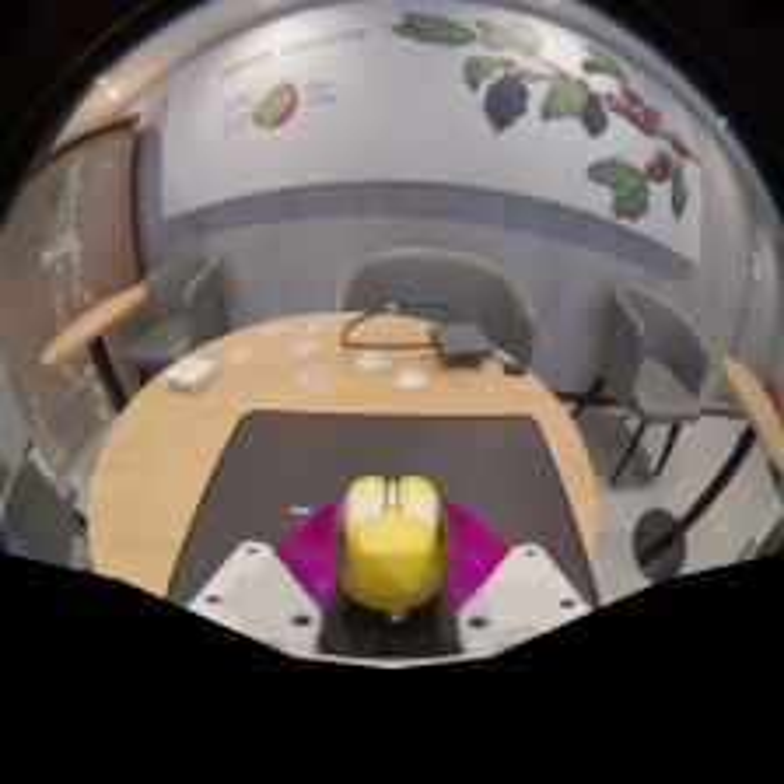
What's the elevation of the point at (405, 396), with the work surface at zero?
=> Its height is 0.000 m.
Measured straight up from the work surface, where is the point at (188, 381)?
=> Its height is 0.017 m.
